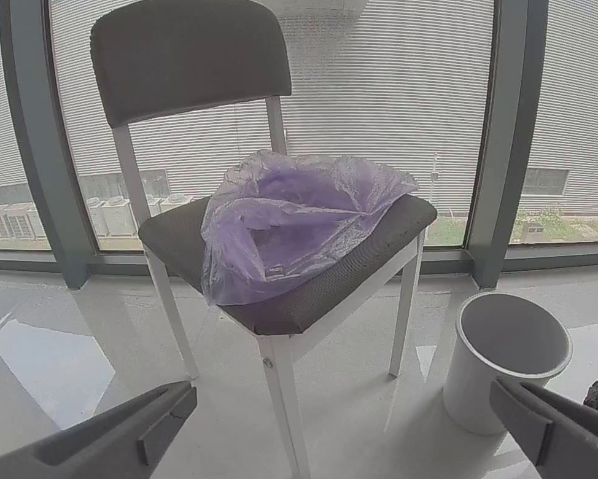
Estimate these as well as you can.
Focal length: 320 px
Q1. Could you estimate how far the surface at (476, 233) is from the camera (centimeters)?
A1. Roughly 96.9 cm.

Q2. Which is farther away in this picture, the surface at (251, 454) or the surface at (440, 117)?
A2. The surface at (440, 117), by depth.

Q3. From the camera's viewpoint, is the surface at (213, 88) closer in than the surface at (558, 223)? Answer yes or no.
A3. Yes.

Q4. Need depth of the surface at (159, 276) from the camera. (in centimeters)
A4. About 58.2 cm from the camera.

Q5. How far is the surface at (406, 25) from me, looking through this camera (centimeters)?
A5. It's roughly 75.4 cm from the lens.

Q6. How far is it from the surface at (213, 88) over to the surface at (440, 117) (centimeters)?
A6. That's roughly 68.0 cm.

